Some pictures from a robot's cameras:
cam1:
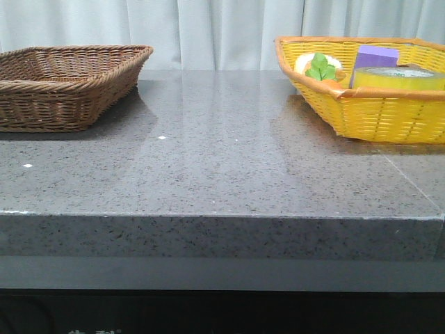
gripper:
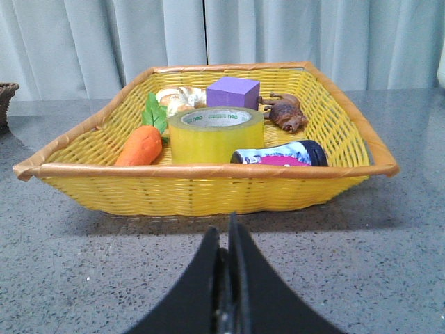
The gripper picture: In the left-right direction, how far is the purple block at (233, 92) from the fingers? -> About 0.5 inches to the right.
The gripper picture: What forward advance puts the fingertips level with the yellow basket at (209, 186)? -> Approx. 5.5 inches.
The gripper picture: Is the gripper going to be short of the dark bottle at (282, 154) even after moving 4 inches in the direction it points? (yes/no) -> yes
